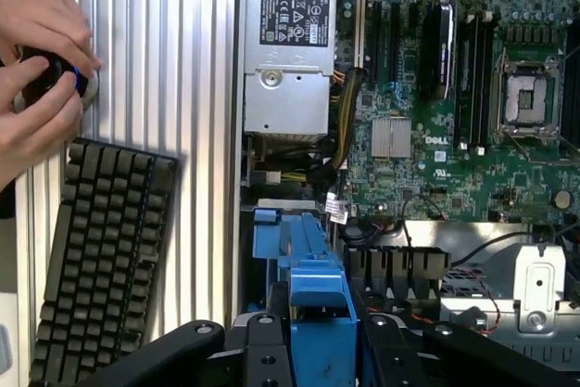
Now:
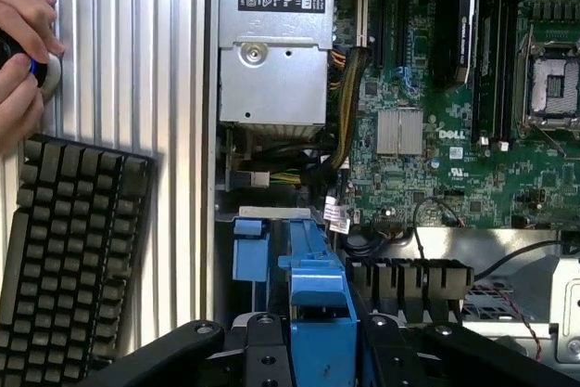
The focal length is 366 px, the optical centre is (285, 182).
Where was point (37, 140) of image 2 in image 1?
[79, 143]
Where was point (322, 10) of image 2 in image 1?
[326, 45]
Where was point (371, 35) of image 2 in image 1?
[367, 55]
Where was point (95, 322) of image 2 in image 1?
[127, 300]
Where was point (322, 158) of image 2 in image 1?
[324, 160]
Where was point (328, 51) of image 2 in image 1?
[330, 76]
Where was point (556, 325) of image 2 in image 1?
[518, 301]
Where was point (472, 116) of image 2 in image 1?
[454, 124]
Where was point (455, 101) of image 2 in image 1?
[439, 111]
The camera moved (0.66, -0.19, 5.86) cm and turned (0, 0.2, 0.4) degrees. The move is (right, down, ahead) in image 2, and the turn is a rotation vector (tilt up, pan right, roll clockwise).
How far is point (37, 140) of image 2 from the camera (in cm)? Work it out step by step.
Same point in image 1: (79, 143)
Lens distortion: small
Corrected for the turn = (79, 143) rotated by (0, -0.2, -0.4) degrees = (77, 144)
Disparity in x = 77 - 37 = 40 px
Pixels from centre = 77 - 285 = -208 px
Depth = (focal length × move right - pixels from centre × move ahead) / disparity = (366 × 0.66 - (-208) × 5.86) / 40 = (241.56 - (-1218.88)) / 40 = 1460.44 / 40 = 36.5 cm
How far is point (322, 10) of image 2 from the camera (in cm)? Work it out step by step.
Same point in image 1: (326, 45)
Lens distortion: small
Corrected for the turn = (326, 45) rotated by (0, -0.2, -0.4) degrees = (324, 45)
Disparity in y = 45 - 10 = 35 px
Pixels from centre = 45 - 182 = -137 px
Depth = (focal length × move down - pixels from centre × move ahead) / disparity = (366 × (-0.19) - (-137) × 5.86) / 35 = (-69.54 - (-802.82)) / 35 = 733.28 / 35 = 21.0 cm
